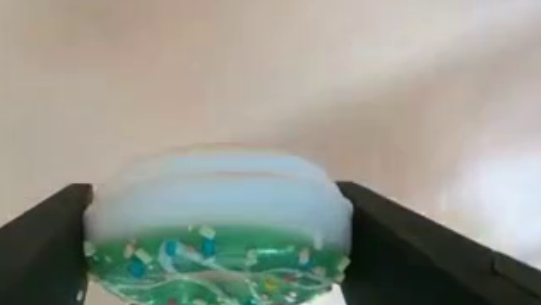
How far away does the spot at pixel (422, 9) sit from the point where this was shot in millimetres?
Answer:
152mm
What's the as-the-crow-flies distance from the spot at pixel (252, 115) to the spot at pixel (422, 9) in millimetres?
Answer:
52mm
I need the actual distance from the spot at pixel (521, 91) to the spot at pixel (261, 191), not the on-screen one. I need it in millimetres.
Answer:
121mm
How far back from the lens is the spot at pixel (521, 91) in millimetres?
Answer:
177mm
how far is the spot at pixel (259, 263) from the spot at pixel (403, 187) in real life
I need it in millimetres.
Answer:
109mm
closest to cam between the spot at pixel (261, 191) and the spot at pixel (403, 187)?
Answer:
the spot at pixel (261, 191)
